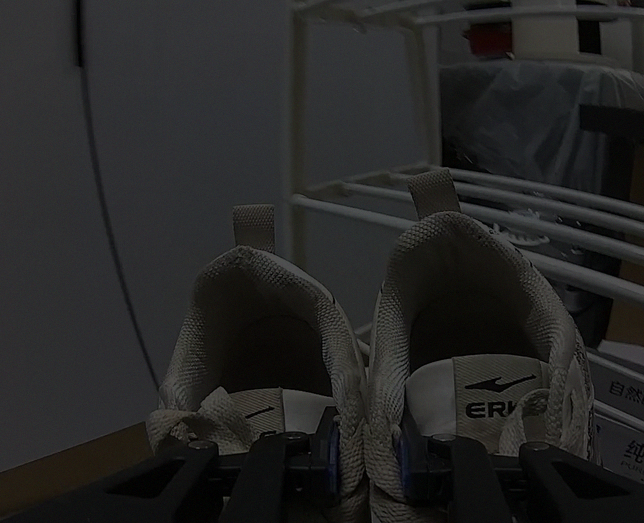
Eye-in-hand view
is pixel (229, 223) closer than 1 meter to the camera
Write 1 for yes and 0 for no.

1

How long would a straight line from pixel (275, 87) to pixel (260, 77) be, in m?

0.022 meters.

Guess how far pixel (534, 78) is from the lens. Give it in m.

0.591 meters.

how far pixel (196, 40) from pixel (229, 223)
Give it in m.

0.227 meters.

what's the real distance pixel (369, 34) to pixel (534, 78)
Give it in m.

0.287 meters.

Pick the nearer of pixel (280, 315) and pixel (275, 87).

Pixel (280, 315).

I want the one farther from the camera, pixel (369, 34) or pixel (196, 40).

Pixel (369, 34).

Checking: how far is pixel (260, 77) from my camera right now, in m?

0.478 meters.

